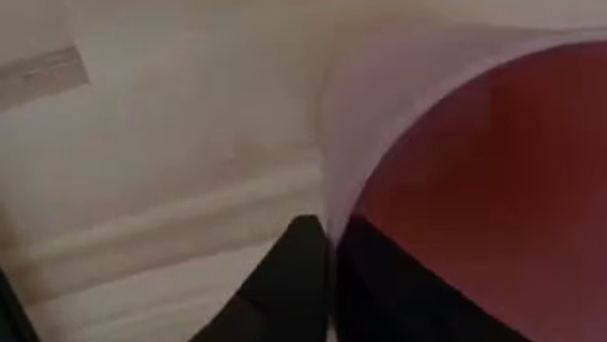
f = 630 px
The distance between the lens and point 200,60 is 19.6 centimetres.
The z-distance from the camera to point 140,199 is 21.2 centimetres.
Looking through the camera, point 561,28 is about 20.2 centimetres away.
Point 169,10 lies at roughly 18.9 centimetres from the camera.
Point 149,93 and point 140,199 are 3.8 centimetres apart.
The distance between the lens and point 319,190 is 21.6 centimetres.
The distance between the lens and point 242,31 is 19.3 centimetres.
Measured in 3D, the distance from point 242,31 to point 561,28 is 10.2 centimetres.
